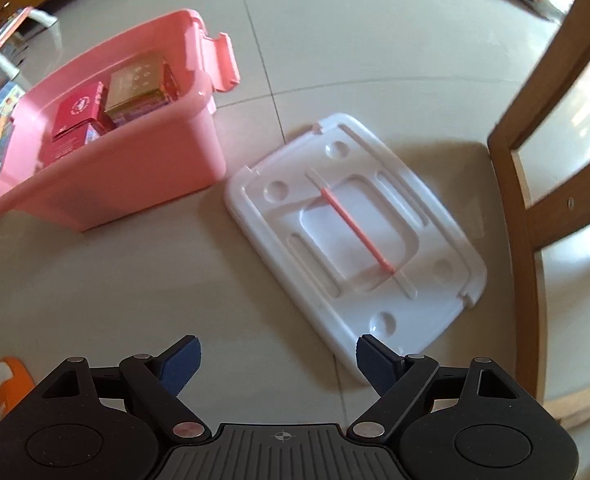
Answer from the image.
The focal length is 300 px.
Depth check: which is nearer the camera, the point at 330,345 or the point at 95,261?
The point at 330,345
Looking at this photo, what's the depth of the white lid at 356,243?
Approx. 12.3 inches
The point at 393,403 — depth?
Approx. 2.4 inches
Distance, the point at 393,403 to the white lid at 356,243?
Approx. 10.1 inches
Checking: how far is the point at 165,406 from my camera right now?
Approx. 2.3 inches
